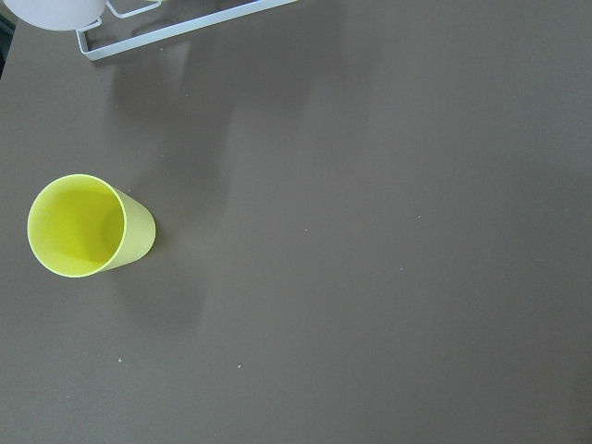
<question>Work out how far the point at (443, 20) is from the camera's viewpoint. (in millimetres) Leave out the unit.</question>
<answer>391</answer>
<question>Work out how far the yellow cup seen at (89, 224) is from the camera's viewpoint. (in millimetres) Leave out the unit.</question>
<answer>375</answer>
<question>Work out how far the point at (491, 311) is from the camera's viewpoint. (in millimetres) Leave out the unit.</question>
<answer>368</answer>
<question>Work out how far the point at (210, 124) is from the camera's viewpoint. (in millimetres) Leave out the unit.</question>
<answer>398</answer>
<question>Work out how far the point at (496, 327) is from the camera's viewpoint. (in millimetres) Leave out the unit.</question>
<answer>366</answer>
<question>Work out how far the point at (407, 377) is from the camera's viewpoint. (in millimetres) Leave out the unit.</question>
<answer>368</answer>
